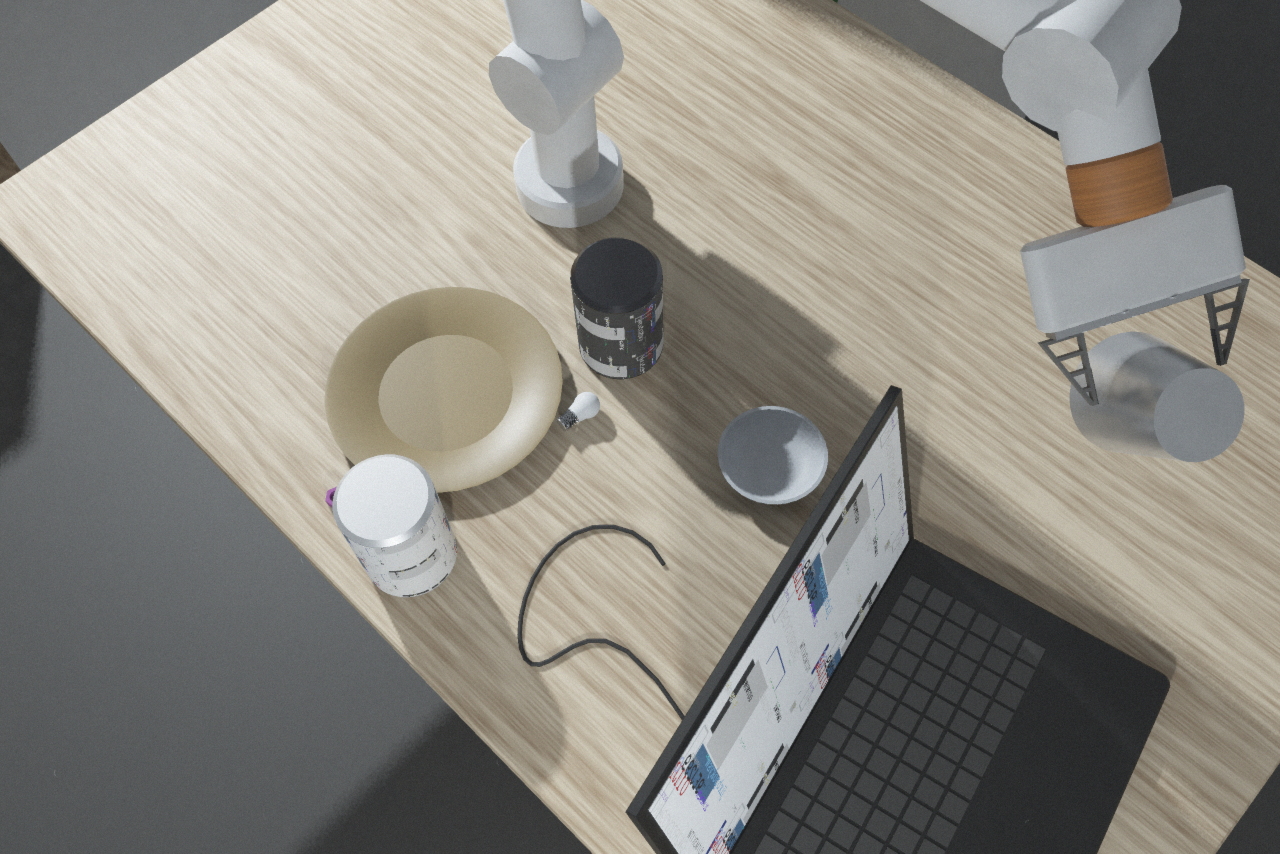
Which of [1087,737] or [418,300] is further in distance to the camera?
[418,300]

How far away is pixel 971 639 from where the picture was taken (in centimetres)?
89.7

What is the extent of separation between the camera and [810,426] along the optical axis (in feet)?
3.199

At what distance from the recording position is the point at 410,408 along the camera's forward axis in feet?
3.322

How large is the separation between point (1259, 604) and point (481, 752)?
0.914m

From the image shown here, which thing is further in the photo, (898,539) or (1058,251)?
(898,539)

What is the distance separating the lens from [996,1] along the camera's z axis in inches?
28.59

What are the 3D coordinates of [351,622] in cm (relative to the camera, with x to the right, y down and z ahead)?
(-37.8, 25.6, 155.7)

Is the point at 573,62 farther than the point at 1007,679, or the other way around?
the point at 573,62

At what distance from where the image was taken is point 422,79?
1.197m

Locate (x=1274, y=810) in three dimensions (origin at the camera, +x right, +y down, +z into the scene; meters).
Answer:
(0.758, 0.458, 1.420)

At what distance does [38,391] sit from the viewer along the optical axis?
5.693ft

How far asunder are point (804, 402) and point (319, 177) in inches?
20.23

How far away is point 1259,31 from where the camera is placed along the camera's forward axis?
2018 millimetres

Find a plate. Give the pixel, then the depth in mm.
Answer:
(445,385), 1023 mm

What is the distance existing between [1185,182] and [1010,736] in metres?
1.315

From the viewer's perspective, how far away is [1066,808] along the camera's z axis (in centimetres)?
83.8

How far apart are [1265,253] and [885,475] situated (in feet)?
4.231
